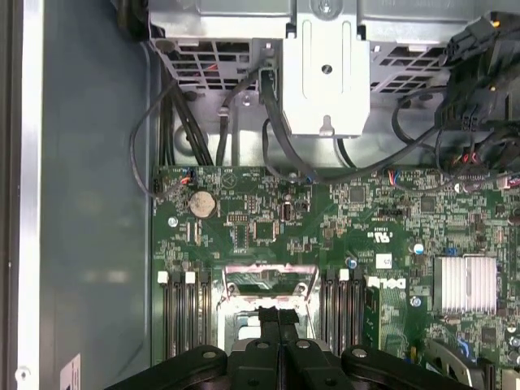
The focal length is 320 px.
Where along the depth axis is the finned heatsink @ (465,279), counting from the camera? 25.1cm
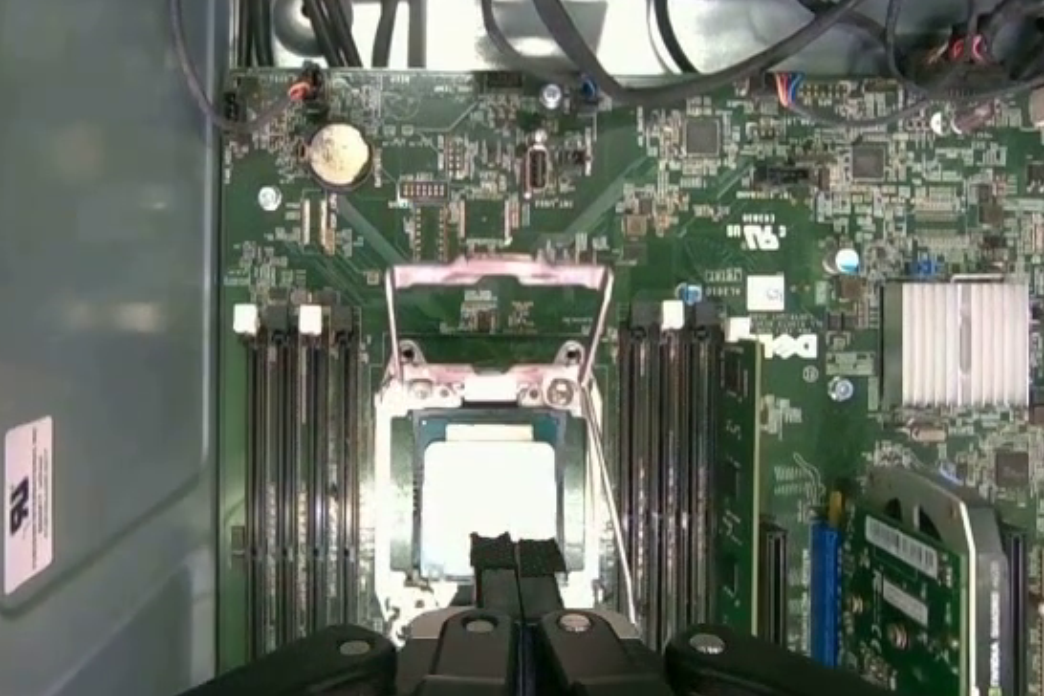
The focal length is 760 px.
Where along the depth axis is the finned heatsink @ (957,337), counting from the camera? 25.3cm
